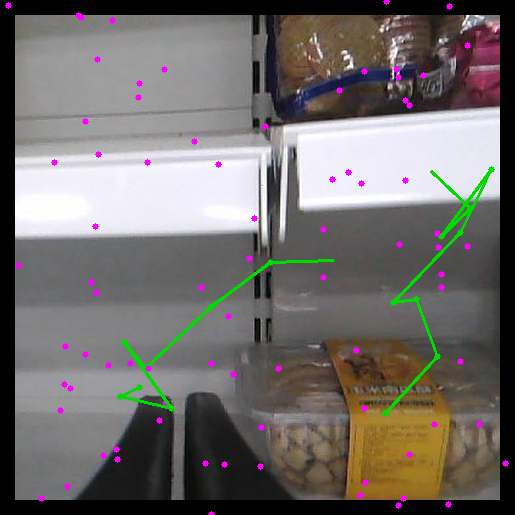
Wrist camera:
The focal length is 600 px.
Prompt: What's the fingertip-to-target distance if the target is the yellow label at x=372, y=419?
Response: 0.371 m.

